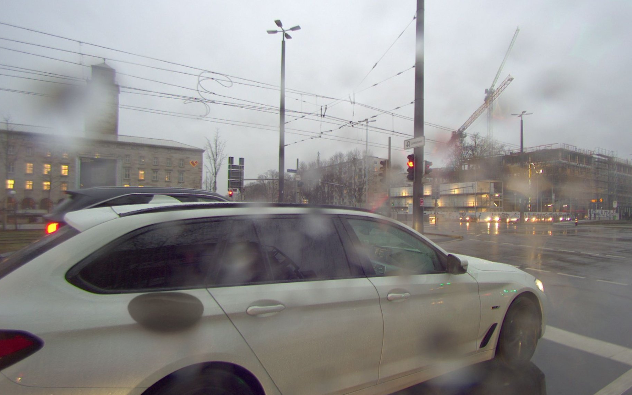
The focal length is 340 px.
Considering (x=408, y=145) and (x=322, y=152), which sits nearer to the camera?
(x=408, y=145)

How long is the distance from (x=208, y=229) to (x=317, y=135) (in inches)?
842

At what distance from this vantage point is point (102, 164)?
47.4 m

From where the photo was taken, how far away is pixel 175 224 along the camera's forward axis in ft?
6.50

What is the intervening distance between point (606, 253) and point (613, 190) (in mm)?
71904

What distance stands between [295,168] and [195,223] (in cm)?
2134

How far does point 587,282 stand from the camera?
22.4ft

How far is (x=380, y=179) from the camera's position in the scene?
1585cm

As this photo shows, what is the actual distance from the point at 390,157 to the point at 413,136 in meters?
1.27

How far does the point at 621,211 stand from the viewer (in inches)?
2409

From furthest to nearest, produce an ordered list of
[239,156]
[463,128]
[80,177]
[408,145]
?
[80,177]
[239,156]
[408,145]
[463,128]

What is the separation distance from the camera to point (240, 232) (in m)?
2.18

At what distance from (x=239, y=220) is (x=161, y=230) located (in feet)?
1.47

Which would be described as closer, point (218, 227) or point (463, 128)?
point (218, 227)

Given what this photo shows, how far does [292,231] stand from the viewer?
2.30 meters

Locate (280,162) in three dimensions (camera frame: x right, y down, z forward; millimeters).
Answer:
(-2377, -2278, 23120)

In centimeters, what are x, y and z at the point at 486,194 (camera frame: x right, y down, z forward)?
(3876, -69, 7592)

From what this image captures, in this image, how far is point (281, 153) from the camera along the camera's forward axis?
23.0 m

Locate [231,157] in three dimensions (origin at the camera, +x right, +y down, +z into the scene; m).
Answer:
(-10.53, -4.82, 42.32)

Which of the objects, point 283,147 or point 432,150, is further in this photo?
point 283,147

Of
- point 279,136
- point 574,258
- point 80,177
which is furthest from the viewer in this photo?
point 80,177

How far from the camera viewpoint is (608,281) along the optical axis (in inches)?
265

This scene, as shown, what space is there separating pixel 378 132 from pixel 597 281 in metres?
9.60
